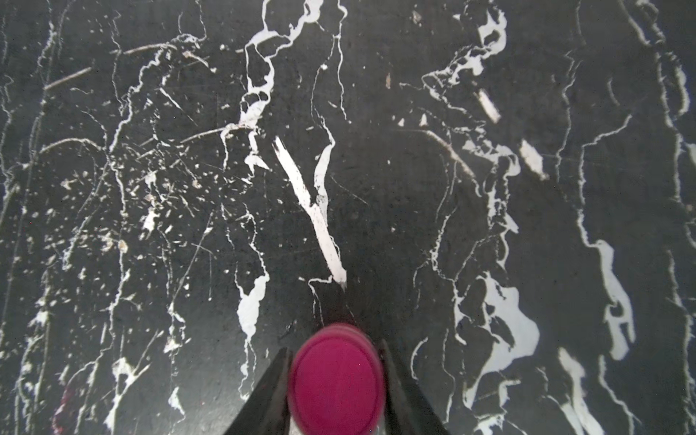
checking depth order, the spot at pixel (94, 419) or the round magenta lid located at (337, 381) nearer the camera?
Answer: the round magenta lid located at (337, 381)
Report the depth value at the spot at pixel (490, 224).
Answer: Maybe 0.13m.
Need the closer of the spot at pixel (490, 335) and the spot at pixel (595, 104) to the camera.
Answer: The spot at pixel (490, 335) sits closer.
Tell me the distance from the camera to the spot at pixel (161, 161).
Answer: The spot at pixel (161, 161) sits about 0.13m away.
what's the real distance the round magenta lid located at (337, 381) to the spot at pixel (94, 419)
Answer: Straight line: 0.12m.
